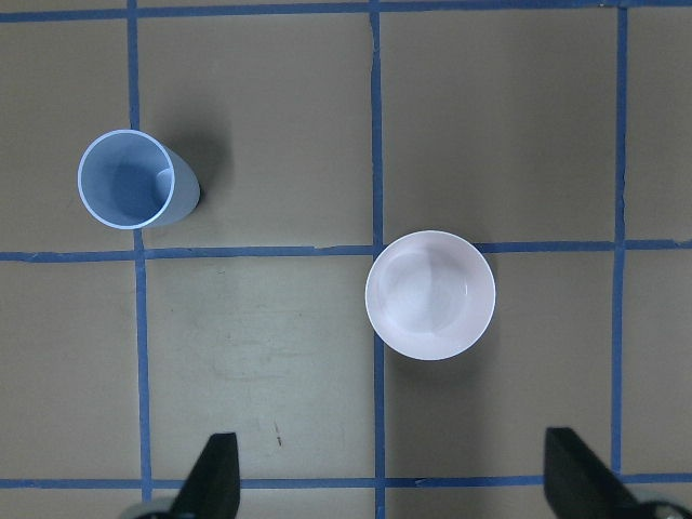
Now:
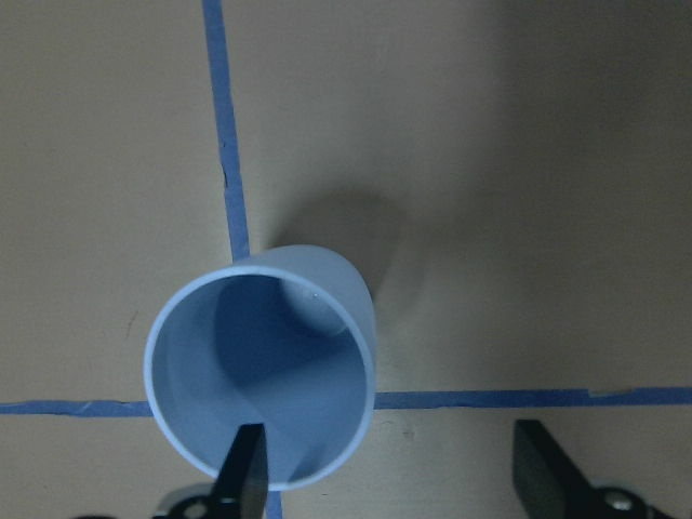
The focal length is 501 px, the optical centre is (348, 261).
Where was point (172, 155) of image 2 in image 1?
[103, 113]
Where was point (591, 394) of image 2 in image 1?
[315, 249]
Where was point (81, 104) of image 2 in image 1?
[56, 84]
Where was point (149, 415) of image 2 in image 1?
[73, 261]
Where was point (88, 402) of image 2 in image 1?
[36, 253]
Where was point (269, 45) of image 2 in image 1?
[159, 63]
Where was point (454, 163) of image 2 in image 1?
[247, 126]
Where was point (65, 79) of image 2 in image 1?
[49, 71]
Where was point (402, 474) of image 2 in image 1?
[217, 296]
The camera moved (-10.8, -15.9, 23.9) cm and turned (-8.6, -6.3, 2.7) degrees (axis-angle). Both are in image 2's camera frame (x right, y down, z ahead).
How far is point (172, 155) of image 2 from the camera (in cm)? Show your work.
Same point in image 1: (103, 113)
Lens distortion: small
Corrected for the turn = (103, 113) rotated by (8.6, 6.3, -2.7) degrees = (149, 47)
Parallax in y = 47 − 155 = -108 px
Pixels from centre = 47 − 261 = -214 px
Depth = (focal length × move down − pixels from centre × move ahead) ÷ parallax = (501 × (-15.9) − (-214) × 23.9) ÷ (-108) = (-7965.9 − (-5114.6)) ÷ (-108) = -2851.3 ÷ (-108) = 26.4 cm
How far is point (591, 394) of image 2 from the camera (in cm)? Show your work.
Same point in image 1: (315, 249)
Lens distortion: small
Corrected for the turn = (315, 249) rotated by (8.6, 6.3, -2.7) degrees = (368, 173)
Parallax in x = 368 − 591 = -223 px
Pixels from centre = 368 − 348 = 20 px
Depth = (focal length × move right − pixels from centre × move ahead) ÷ parallax = (501 × (-10.8) − 20 × 23.9) ÷ (-223) = (-5410.8 − 478) ÷ (-223) = -5888.8 ÷ (-223) = 26.4 cm
